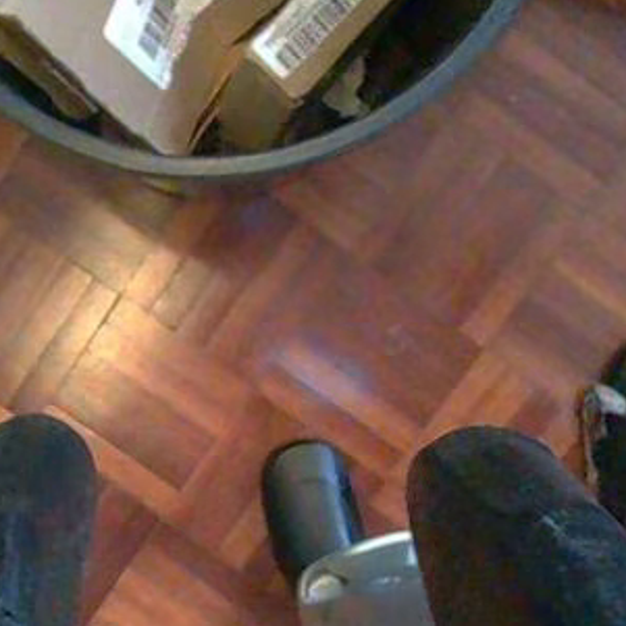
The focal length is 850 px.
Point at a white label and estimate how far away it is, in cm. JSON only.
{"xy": [325, 1], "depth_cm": 44.1}
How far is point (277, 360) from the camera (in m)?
0.667
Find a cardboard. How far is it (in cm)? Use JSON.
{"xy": [294, 57], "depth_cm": 44.4}
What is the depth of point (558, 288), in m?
0.655
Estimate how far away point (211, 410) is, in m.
0.684
